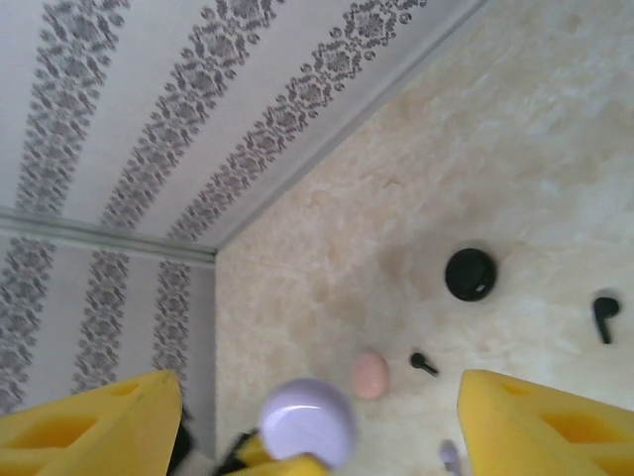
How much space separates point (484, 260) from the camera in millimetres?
342

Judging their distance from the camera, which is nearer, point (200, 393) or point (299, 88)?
point (299, 88)

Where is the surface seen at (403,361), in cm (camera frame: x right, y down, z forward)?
(9.2, 12.6, 41.2)

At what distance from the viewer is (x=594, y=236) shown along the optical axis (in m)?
0.292

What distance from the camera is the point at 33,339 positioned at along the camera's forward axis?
66.5cm

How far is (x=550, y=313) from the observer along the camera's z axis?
30.7 cm

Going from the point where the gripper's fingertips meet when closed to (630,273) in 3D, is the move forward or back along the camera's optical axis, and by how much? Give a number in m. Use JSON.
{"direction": "forward", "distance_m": 0.177}

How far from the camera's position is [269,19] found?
0.435 meters

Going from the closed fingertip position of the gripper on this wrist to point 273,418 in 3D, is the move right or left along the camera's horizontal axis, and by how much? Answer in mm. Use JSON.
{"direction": "left", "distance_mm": 22}

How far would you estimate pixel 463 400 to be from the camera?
0.300ft

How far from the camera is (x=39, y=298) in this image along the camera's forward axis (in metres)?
0.695

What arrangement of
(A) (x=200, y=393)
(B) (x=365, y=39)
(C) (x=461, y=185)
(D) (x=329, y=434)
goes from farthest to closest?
(A) (x=200, y=393), (B) (x=365, y=39), (C) (x=461, y=185), (D) (x=329, y=434)

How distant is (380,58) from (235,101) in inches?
7.99

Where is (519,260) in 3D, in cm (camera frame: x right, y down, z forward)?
(17.5, 1.6, 33.5)

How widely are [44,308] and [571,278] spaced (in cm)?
79.8

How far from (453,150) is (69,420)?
41.1 cm

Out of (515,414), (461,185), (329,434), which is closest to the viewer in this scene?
(515,414)

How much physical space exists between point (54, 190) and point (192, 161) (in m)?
0.257

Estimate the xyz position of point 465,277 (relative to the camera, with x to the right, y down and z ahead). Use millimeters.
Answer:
(134, 32, 352)

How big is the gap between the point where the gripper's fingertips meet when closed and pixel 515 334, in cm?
28.8

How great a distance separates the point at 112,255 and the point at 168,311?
0.541 feet

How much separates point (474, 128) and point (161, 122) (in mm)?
419

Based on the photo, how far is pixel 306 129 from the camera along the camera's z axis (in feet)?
1.962

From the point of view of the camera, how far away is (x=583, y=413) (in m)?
0.070

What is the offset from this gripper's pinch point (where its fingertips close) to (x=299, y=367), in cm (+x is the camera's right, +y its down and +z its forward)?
(-2.6, 14.3, 46.0)

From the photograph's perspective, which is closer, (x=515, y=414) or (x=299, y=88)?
(x=515, y=414)

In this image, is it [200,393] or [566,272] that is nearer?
[566,272]
